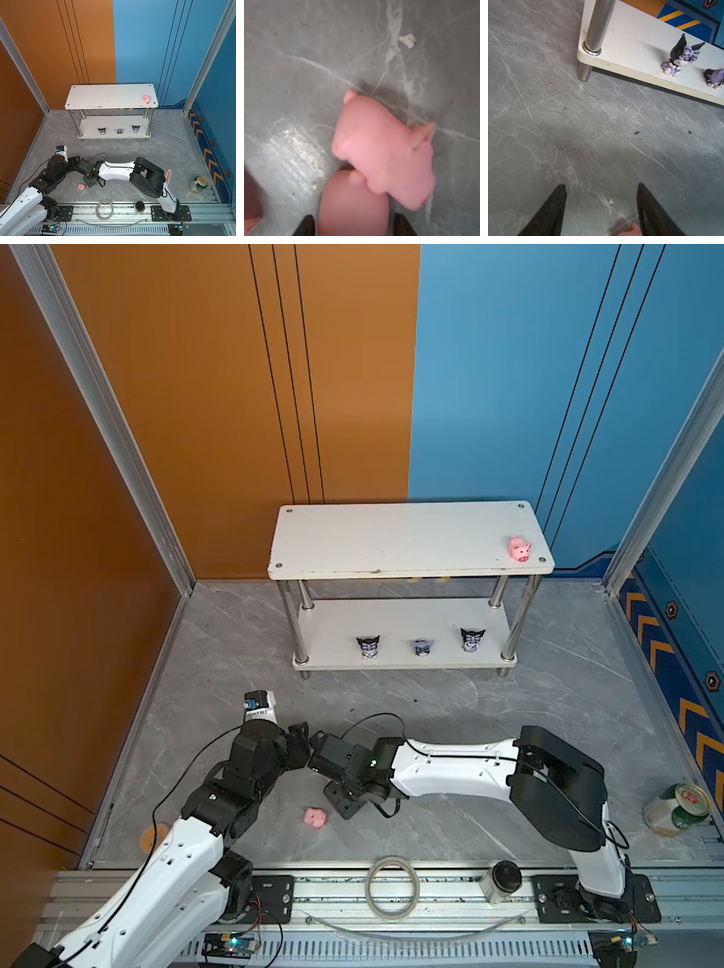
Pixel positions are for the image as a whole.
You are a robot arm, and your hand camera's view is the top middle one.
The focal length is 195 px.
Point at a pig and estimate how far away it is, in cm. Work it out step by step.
Location: (350, 234)
Edges: (317, 217), (387, 230)
Size in pixels = √((387 − 317)² + (230 − 217)²) = 71 px
True size ≈ 2.9 cm
Distance = focal length × true size ÷ size in pixels = 195 × 2.9 ÷ 71 = 8.0 cm
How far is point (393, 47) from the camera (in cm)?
9.5
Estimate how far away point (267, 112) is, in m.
0.103
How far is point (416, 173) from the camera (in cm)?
7.0
